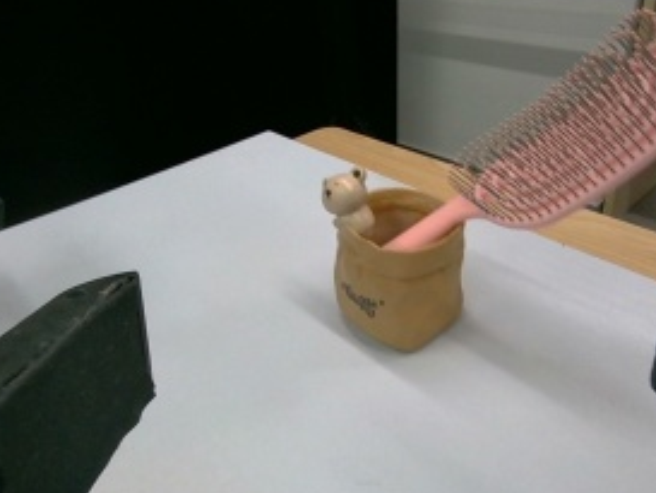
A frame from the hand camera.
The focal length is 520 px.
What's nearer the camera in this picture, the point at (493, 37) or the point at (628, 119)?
The point at (628, 119)
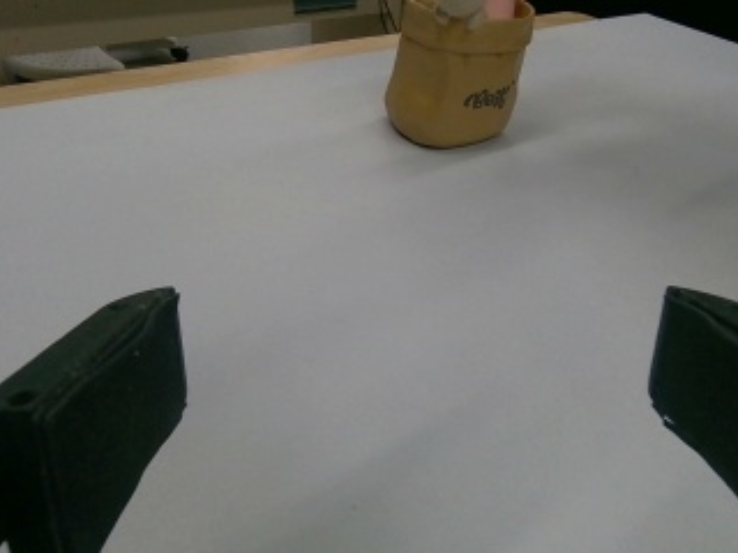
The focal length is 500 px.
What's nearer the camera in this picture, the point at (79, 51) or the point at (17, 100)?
The point at (17, 100)
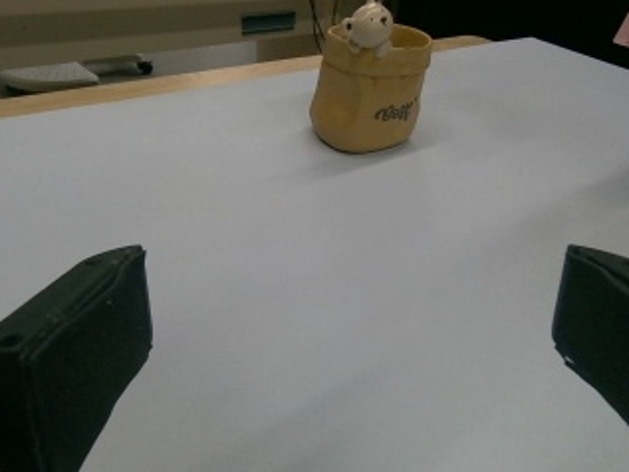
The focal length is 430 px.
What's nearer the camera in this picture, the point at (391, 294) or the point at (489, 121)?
The point at (391, 294)
